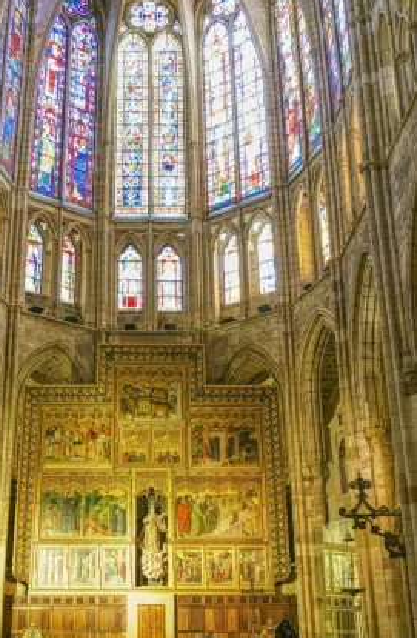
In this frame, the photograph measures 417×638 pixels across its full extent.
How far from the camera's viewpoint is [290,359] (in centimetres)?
2767

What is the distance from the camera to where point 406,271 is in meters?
17.5

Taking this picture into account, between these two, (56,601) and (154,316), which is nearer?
(56,601)

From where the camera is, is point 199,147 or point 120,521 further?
point 199,147

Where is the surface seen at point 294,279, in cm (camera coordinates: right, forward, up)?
(290, 2850, 132)

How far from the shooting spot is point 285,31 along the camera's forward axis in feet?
103

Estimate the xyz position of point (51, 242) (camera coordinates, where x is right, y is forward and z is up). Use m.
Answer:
(-5.82, 30.63, 2.82)

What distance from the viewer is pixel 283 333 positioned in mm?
27971

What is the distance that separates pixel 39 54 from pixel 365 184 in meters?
17.2

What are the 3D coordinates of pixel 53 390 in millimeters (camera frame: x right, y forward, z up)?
(-5176, 27371, -2380)

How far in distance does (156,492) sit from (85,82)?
1727cm

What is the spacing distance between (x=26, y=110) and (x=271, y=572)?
18.4 metres

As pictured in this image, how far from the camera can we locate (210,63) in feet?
112

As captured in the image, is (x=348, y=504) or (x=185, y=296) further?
(x=185, y=296)

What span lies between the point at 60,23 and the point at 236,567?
2234cm

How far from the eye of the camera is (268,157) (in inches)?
1206

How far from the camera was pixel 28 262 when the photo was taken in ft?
97.7

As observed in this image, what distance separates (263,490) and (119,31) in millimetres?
19841

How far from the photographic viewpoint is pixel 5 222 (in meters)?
28.5

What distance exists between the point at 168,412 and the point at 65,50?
15732mm

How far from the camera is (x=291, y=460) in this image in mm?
26620
